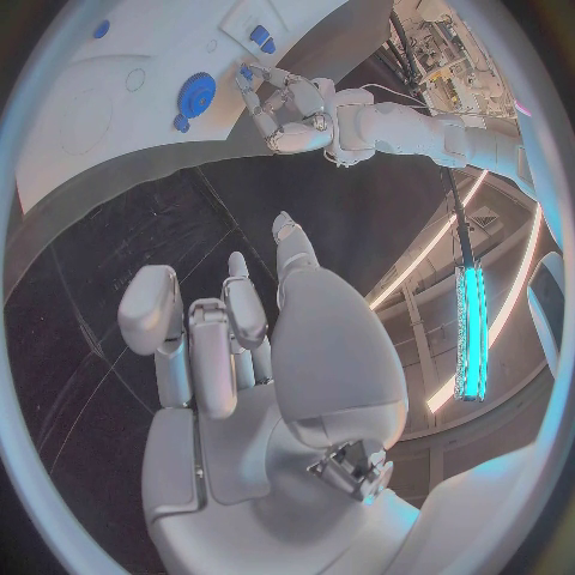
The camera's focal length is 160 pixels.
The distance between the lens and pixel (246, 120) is three hundred eleven millimetres.
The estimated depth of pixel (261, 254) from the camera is nine hundred seventy-three millimetres.
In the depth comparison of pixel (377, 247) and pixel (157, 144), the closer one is pixel (157, 144).
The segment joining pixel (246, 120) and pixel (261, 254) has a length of six hundred eighty-four millimetres.
